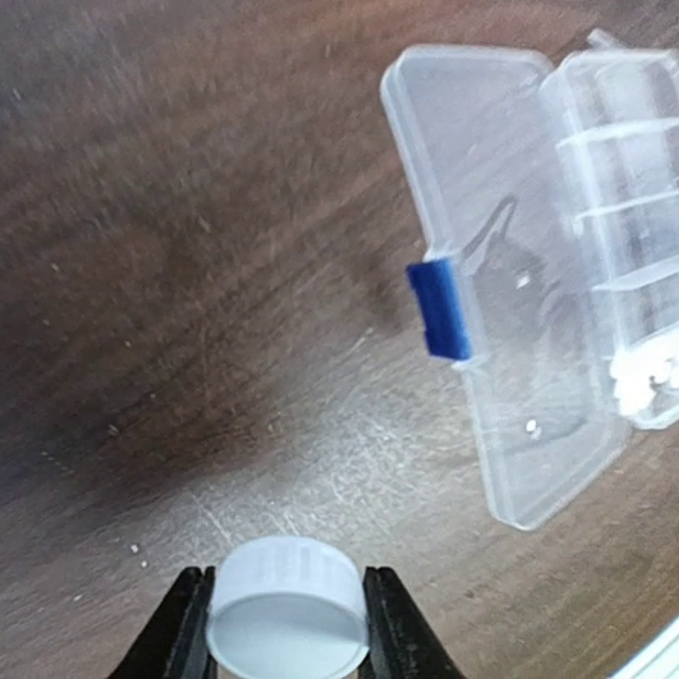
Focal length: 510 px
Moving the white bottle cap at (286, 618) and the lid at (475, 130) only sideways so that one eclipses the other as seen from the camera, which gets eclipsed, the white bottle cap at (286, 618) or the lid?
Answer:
the lid
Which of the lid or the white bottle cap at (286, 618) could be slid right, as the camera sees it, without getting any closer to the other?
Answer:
the lid
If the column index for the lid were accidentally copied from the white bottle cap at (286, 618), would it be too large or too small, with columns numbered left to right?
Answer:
too small
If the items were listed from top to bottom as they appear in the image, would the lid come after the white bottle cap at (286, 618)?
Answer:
no
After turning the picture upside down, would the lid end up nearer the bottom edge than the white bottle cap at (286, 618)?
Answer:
yes
